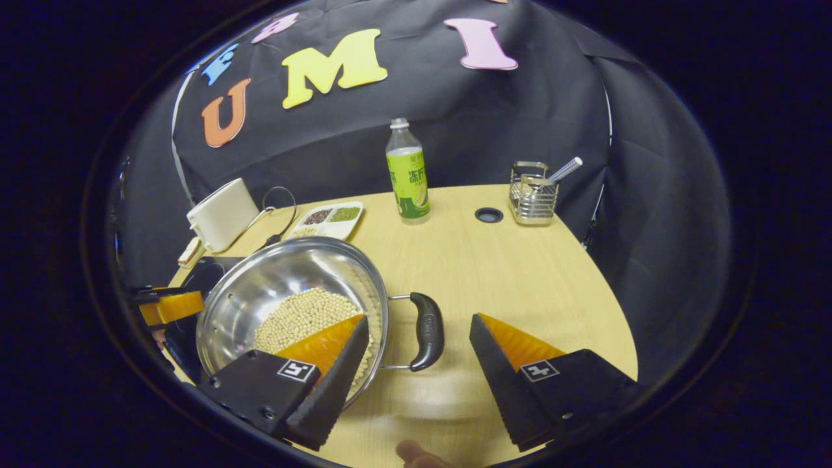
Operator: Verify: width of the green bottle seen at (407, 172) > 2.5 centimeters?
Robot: yes
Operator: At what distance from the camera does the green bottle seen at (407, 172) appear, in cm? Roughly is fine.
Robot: Roughly 32 centimeters.
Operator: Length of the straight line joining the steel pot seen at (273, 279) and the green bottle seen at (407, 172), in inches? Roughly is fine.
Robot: Estimated: 11 inches.
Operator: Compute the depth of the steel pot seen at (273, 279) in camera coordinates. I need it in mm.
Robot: The steel pot seen at (273, 279) sits about 258 millimeters away.
